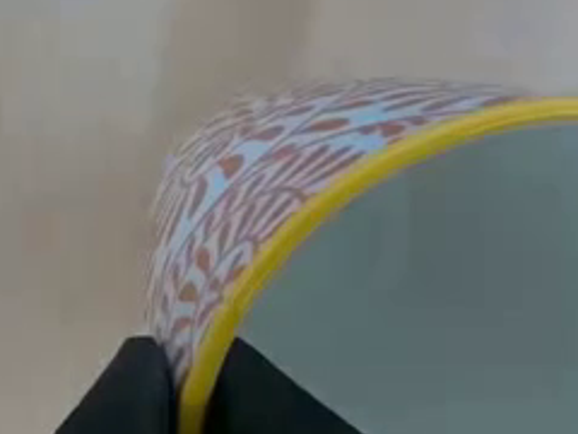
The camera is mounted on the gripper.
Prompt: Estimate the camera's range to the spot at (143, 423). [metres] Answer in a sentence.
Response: The estimated depth of the spot at (143, 423) from the camera is 0.075 metres.

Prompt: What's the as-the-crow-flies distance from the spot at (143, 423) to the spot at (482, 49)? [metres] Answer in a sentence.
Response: The distance of the spot at (143, 423) from the spot at (482, 49) is about 0.225 metres.

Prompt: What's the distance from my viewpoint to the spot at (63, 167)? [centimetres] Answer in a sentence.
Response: The spot at (63, 167) sits 23.3 centimetres from the camera.

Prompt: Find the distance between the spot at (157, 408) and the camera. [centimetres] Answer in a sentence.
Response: The z-distance from the camera to the spot at (157, 408) is 8.0 centimetres.

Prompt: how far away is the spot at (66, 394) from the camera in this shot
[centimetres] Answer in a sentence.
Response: The spot at (66, 394) is at a depth of 23.6 centimetres.

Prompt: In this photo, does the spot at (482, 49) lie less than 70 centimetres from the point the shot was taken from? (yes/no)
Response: Yes

